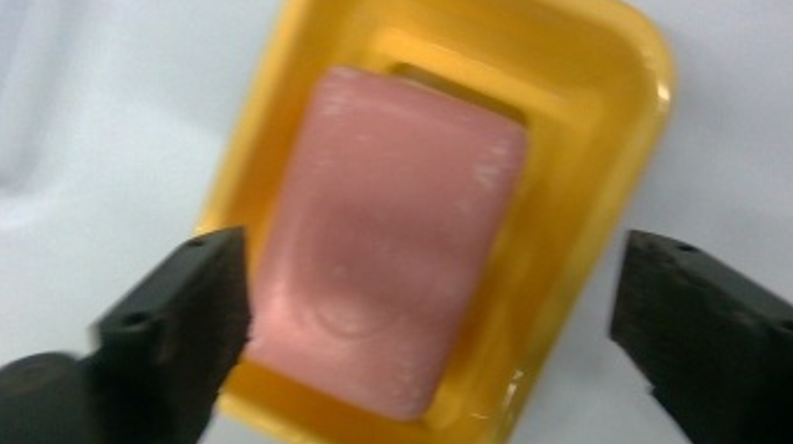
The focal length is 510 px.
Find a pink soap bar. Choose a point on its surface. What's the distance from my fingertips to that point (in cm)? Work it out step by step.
Where the fingertips would meet: pixel (420, 266), depth ~ 11.2 cm
Pink soap bar: pixel (408, 156), depth ~ 11.5 cm
Ahead = object depth - fingertip depth = 11.5 - 11.2 = 0.3 cm
Right of the fingertips ~ -0.3 cm
Down from the fingertips ~ -2.5 cm
Distance = sqrt(ahead**2 + right**2 + down**2) = sqrt(0.3**2 + (-0.3)**2 + (-2.5)**2) = 2.5 cm
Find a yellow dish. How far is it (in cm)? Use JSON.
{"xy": [473, 24], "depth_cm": 13.0}
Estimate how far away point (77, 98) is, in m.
0.170
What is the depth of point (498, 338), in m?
0.135
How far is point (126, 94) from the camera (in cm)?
16.7
